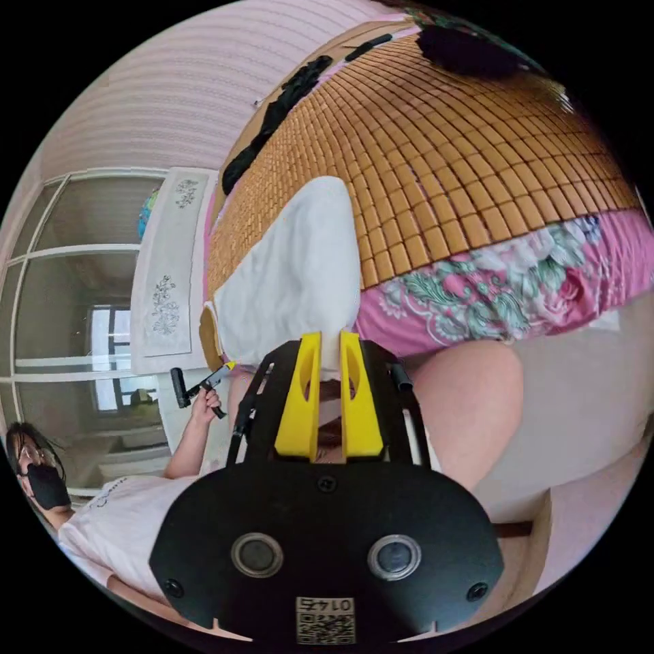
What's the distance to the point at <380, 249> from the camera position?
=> Approximately 24.7 cm.
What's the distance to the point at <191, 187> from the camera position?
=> Approximately 120.7 cm.
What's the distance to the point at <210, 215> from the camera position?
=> Approximately 126.3 cm.
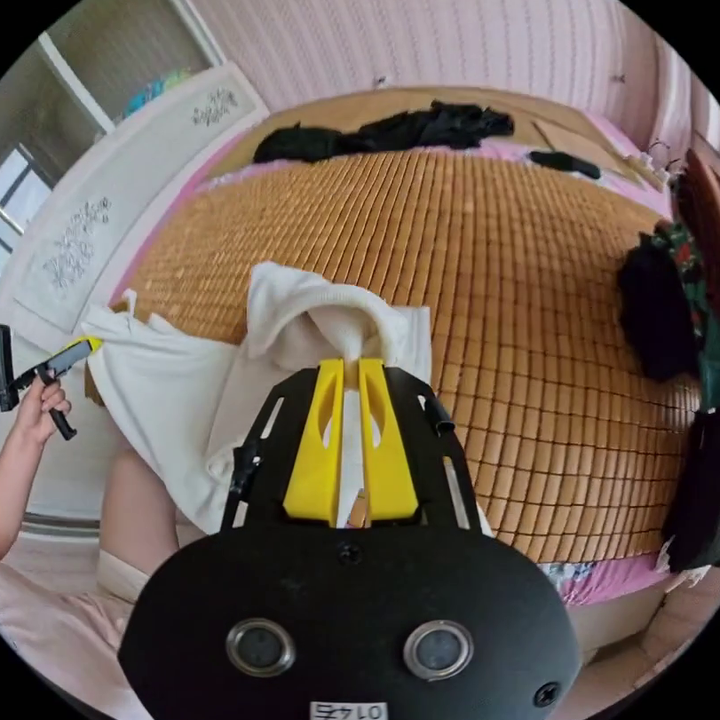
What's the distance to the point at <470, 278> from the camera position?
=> Approximately 38.8 cm.
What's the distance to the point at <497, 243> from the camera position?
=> Approximately 39.8 cm.
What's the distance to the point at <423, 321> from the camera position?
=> Approximately 36.9 cm.
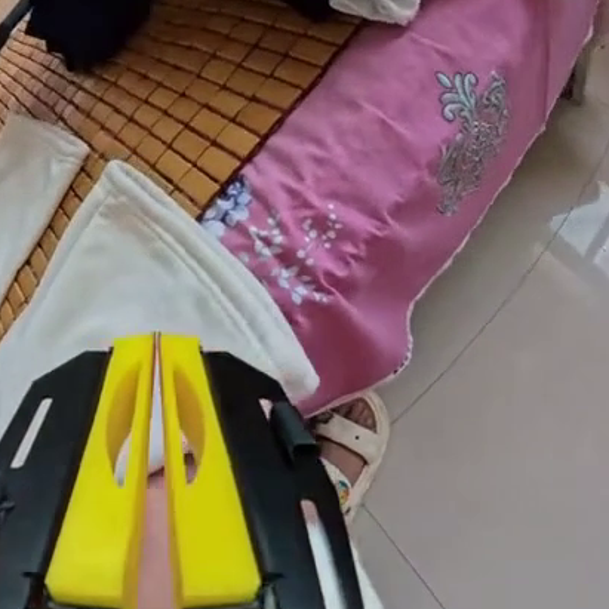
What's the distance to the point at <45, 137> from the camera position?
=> Approximately 41.7 cm.
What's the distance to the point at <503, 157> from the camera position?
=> Approximately 43.8 cm.
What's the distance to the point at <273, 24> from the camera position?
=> Approximately 34.7 cm.
